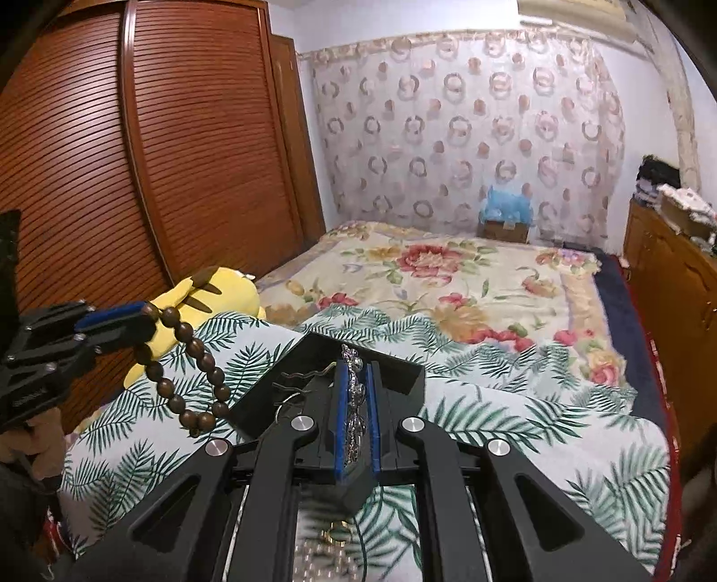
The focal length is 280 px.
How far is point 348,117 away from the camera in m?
1.78

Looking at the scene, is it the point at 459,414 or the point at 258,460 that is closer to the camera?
the point at 258,460

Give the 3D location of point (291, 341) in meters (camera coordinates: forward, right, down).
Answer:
(0.354, -0.087, 0.052)

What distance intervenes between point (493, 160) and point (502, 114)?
347mm

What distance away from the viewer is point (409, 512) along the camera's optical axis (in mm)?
164

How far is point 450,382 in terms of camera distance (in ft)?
0.86

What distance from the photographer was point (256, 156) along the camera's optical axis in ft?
3.35

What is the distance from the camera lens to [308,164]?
1968 mm

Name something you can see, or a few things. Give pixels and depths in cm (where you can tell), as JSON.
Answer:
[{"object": "silver hair comb", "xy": [356, 394]}, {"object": "box", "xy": [366, 355]}, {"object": "wooden wardrobe", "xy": [135, 179], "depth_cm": 60.3}]

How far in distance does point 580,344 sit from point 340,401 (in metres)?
0.80

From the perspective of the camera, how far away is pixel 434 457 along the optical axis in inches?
2.53

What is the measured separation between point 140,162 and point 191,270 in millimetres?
435

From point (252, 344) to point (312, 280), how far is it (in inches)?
26.55

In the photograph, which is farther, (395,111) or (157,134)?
(395,111)

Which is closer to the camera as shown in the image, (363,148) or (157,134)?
(157,134)

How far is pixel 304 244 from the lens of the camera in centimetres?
141.9

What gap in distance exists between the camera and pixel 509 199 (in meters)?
1.58

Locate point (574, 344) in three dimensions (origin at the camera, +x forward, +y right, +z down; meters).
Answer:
(0.581, 0.600, 0.119)
